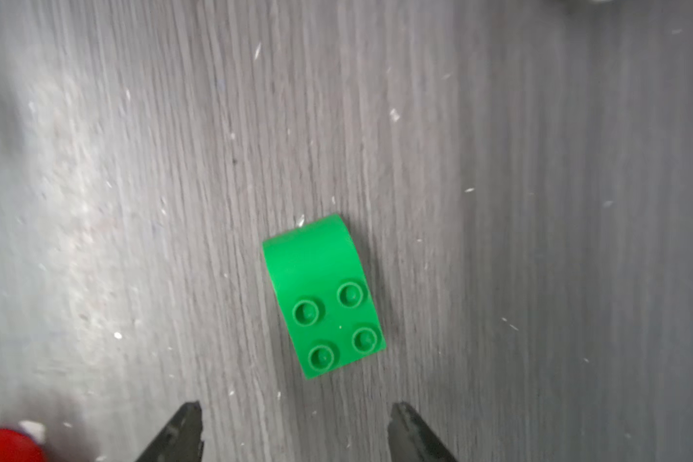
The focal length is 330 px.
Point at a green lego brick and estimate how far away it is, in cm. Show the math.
Pixel: (311, 257)
Opposite edges: (281, 311), (366, 280)
Apparent span = sqrt((366 - 281)^2 + (311 - 280)^2) = 90 px
Actual span ≈ 3.1 cm
Distance = focal length * actual span / apparent span = 330 * 3.1 / 90 = 11.4 cm
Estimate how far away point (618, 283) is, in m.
0.15
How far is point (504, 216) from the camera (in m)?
0.14
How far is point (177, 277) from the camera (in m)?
0.13
